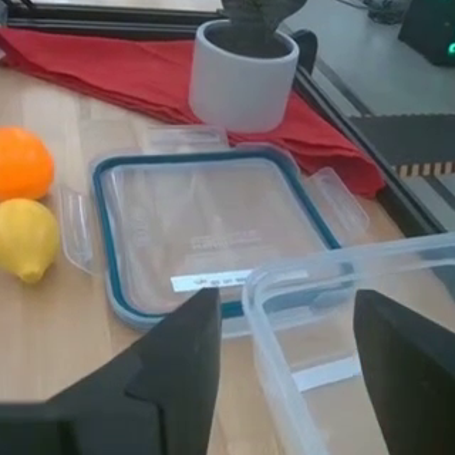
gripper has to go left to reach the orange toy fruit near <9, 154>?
yes
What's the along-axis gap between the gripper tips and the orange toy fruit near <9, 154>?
approx. 21.3 centimetres
